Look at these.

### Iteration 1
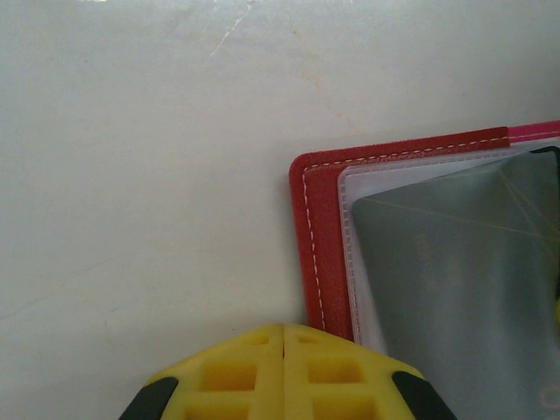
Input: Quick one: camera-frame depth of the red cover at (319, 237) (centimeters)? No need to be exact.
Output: 8

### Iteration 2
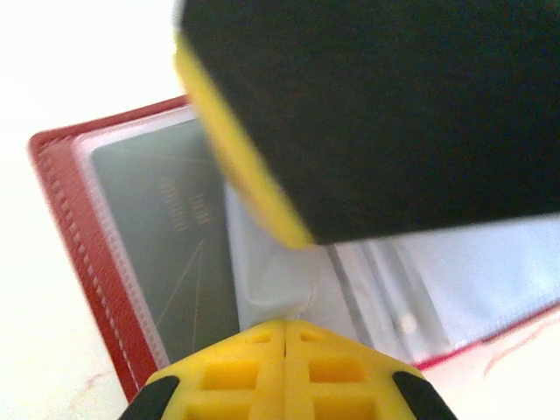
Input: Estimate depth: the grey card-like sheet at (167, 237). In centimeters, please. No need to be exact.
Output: 10

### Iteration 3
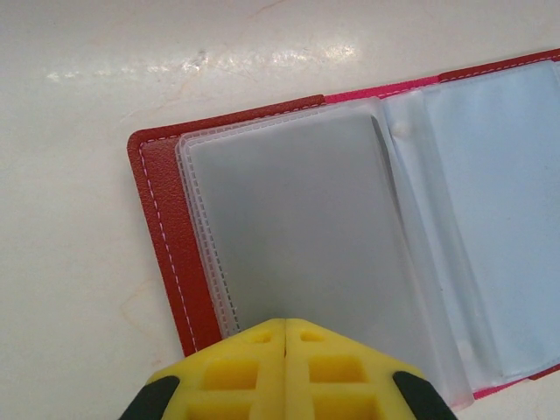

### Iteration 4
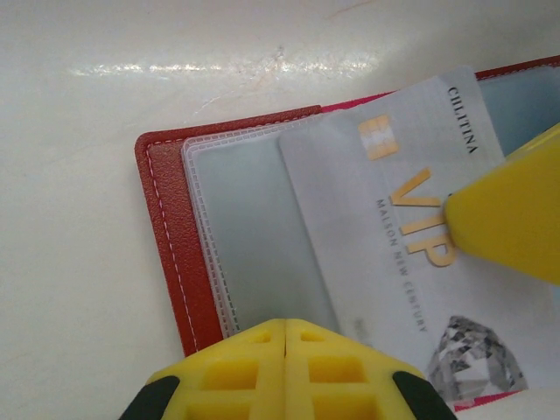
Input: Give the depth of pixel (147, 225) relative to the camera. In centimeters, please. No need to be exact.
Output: 10
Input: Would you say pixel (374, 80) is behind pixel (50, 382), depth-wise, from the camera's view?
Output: yes
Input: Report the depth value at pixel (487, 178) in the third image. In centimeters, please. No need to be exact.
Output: 11
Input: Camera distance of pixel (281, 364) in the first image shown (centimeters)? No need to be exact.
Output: 7
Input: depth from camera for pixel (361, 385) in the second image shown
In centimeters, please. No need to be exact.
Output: 6
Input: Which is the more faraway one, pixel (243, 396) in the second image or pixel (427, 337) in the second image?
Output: pixel (427, 337) in the second image
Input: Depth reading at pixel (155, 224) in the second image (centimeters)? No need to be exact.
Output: 10
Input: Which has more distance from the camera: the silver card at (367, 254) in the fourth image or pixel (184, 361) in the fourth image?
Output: silver card at (367, 254) in the fourth image
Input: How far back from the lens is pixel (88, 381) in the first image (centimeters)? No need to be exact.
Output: 8
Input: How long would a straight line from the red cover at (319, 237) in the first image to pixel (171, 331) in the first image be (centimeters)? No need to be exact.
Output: 4
